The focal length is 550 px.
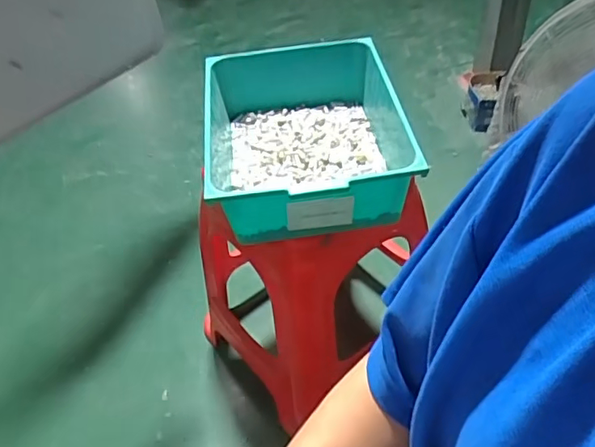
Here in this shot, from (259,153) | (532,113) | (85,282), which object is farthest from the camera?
(532,113)

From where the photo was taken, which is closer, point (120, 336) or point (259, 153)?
point (259, 153)

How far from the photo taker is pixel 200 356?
1.221 m

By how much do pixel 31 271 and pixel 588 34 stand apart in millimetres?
1428

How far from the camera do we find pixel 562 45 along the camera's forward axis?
4.221ft

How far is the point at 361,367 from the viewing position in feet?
1.374

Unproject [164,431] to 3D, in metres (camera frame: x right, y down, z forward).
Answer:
(-0.256, 0.400, 1.074)

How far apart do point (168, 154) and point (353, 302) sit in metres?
0.682

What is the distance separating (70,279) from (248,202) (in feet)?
2.537

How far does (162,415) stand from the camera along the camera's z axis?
43.02 inches

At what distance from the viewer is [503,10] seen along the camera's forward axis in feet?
5.729

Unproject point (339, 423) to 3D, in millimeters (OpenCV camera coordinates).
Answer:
(30, 142, 393)

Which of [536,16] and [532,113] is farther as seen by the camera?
[536,16]

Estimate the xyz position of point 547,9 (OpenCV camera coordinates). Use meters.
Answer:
(0.992, -0.849, 2.139)

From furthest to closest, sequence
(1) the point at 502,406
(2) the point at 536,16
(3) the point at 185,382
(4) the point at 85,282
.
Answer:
1. (2) the point at 536,16
2. (4) the point at 85,282
3. (3) the point at 185,382
4. (1) the point at 502,406

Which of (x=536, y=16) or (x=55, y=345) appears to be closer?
(x=55, y=345)

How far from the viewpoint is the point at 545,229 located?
0.258m

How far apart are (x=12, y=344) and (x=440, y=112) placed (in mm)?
1376

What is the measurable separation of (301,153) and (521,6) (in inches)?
51.99

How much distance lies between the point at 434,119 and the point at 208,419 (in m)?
1.161

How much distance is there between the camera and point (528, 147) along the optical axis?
0.901 ft

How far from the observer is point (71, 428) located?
106.6 cm

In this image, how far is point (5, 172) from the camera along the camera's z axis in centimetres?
153.1
